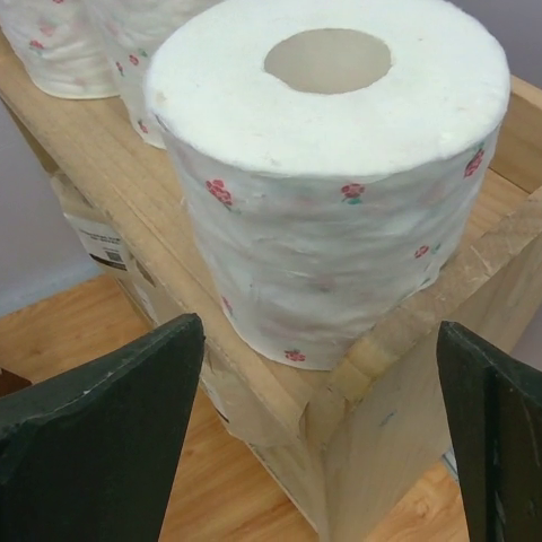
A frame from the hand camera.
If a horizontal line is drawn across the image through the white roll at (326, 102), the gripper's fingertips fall below it.
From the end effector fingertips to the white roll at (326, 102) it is 66 millimeters.
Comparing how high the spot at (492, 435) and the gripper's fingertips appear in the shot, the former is lower.
